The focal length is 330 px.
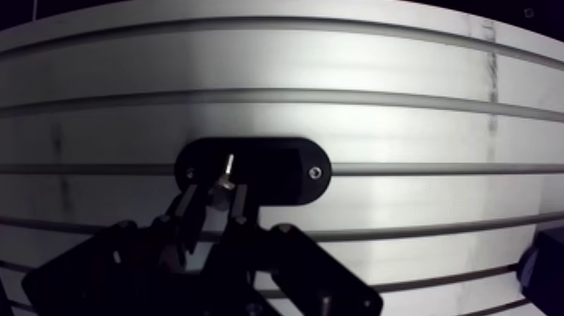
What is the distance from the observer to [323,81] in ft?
0.70

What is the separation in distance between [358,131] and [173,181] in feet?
0.44

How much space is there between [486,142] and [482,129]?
0.01m

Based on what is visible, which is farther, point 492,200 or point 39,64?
point 492,200

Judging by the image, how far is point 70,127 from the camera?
0.21 meters

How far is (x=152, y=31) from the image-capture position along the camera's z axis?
20.6cm

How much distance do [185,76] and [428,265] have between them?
0.782ft

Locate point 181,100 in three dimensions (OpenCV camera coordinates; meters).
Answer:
(-0.069, -0.040, 0.215)

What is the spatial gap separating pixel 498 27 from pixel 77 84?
13.18 inches

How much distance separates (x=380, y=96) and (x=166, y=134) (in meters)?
0.15

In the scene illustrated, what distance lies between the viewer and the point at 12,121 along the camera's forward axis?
0.20m

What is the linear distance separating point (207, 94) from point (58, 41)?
13.7cm

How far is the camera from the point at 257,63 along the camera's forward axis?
20.9 centimetres

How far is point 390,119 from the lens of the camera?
0.22 m

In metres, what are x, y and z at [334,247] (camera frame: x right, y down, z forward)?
(0.039, 0.066, 0.234)

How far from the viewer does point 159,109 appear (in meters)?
0.21

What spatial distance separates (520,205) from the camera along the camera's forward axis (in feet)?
0.78

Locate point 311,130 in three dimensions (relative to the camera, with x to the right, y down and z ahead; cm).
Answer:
(2.0, -1.9, 21.8)

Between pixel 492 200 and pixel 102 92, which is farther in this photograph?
pixel 492 200

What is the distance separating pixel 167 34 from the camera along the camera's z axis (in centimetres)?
20.3
